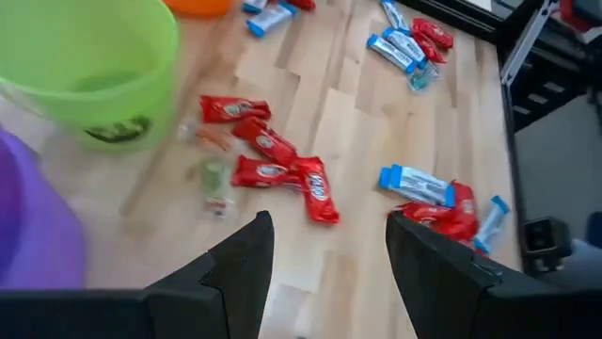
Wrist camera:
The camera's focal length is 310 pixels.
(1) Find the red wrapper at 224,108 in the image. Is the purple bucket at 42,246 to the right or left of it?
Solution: left
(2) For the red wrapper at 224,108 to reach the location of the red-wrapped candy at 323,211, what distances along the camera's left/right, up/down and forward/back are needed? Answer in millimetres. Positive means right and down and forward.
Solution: [+119, +122, -16]
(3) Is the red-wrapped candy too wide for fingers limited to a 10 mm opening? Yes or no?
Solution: yes
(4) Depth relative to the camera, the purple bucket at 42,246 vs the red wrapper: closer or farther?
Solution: closer
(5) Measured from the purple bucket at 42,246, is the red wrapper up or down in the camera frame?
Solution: up
